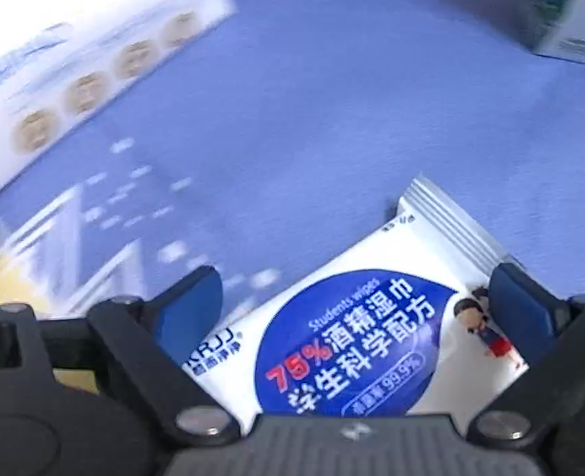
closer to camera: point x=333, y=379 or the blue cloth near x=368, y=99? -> point x=333, y=379
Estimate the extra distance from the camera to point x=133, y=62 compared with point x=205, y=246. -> 3.3 cm
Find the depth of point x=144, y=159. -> 18.8 cm
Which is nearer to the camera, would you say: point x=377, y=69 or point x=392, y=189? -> point x=392, y=189
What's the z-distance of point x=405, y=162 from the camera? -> 18.6 cm
